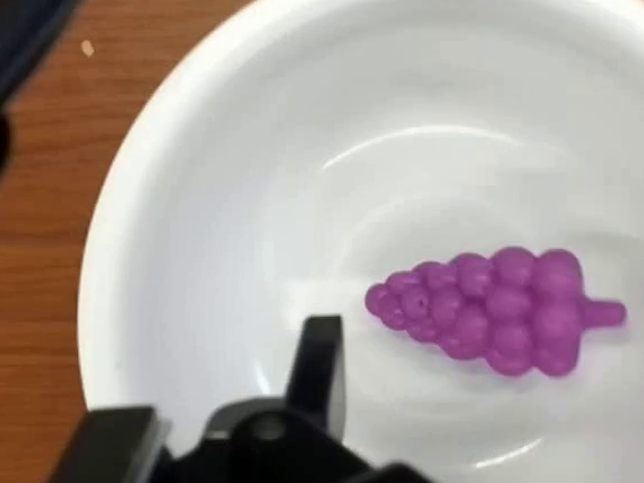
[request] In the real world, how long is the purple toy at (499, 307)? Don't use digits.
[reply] nine centimetres
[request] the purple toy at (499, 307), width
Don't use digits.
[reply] four centimetres
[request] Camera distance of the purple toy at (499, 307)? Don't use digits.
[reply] twenty-eight centimetres
